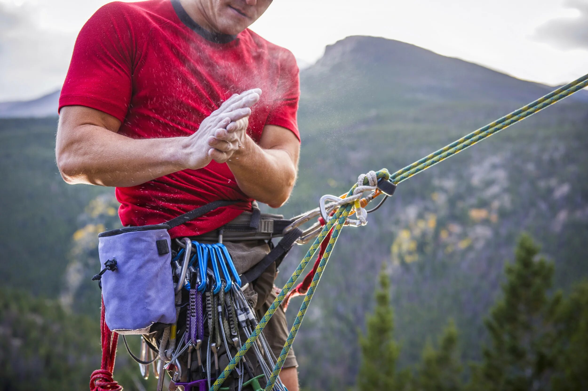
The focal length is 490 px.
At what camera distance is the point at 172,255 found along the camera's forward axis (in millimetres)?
1846

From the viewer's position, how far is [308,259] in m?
1.81

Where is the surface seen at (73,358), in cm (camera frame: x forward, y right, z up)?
(3406, -1531, -1132)

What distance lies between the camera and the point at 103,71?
172cm

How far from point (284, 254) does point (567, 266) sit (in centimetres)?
3581

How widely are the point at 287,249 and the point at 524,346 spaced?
22.5 metres

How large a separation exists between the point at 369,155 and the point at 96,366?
27658mm

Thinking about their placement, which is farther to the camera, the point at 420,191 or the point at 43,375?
the point at 420,191

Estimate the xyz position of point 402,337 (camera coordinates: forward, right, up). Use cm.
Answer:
(3397, 751, -982)

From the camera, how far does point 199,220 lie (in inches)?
75.5

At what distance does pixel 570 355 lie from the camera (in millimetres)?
19719

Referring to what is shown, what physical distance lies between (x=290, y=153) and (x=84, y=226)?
4505 cm

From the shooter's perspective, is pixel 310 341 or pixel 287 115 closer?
pixel 287 115

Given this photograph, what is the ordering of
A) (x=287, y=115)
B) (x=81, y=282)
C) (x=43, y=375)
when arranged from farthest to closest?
(x=81, y=282) > (x=43, y=375) > (x=287, y=115)

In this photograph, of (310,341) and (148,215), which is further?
(310,341)

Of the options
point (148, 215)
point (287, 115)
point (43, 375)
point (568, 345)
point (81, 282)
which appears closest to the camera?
point (148, 215)

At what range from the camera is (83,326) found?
121ft

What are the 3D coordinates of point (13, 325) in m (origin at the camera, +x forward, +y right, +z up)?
(35.47, -20.27, -9.41)

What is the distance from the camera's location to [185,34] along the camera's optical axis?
194 cm

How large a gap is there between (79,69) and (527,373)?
77.2 ft

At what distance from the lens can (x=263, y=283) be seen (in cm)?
209

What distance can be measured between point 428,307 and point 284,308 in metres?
35.0

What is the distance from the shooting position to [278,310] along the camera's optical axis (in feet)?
7.28
